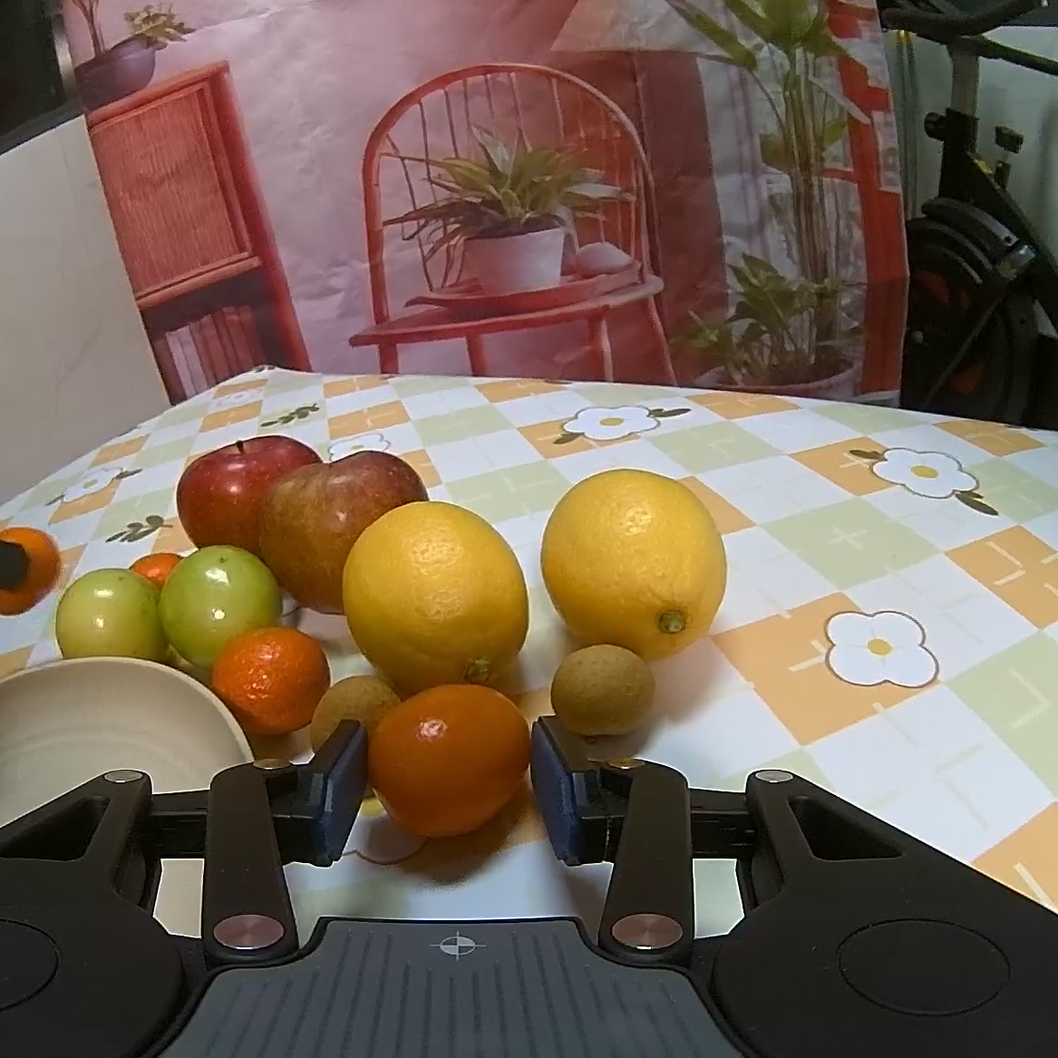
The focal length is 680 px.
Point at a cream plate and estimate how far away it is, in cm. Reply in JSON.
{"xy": [60, 724], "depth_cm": 21.5}
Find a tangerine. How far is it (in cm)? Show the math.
Location: (452, 753)
Edge pixels: (382, 800), (521, 715)
Apparent span = √((521 - 382)² + (800 - 715)²) = 163 px
Actual span ≈ 3.4 cm
Distance = focal length × actual span / apparent span = 680 × 3.4 / 163 = 14.2 cm
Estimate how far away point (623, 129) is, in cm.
78.3
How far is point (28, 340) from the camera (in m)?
1.064
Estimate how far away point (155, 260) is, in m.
0.786
